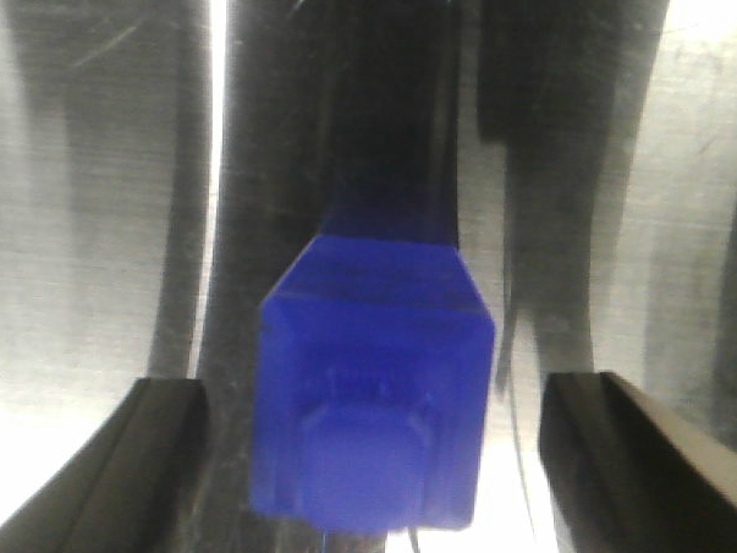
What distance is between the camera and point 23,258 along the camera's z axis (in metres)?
0.181

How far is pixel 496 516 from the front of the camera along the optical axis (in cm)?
18.8

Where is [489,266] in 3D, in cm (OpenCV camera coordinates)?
(3.5, -0.3, 17.3)

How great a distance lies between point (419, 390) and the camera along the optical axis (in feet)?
0.350

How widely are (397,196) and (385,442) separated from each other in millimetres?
84

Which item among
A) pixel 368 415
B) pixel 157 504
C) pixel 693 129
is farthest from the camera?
pixel 693 129

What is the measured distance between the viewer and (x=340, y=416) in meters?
0.104

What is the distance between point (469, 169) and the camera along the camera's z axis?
0.553ft

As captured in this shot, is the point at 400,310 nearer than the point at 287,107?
Yes

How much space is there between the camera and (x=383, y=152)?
0.169m

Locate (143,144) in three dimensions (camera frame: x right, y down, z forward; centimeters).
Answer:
(-6.4, -3.8, 17.2)

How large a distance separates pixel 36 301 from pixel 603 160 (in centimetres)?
17.0

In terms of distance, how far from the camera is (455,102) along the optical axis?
165 millimetres

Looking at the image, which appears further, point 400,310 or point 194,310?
point 194,310

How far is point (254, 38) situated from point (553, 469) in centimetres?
13.1

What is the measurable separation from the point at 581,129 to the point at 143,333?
0.459 feet

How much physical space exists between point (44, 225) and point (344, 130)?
9.2 centimetres

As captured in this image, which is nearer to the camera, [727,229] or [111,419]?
[111,419]

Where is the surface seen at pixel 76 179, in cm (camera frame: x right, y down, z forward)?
(-8.4, -2.8, 17.5)

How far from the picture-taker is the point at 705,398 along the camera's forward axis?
7.01 inches

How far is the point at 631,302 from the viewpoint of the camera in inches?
6.83

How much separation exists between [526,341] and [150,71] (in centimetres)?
13.2

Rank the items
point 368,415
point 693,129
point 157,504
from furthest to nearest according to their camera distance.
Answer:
point 693,129
point 368,415
point 157,504
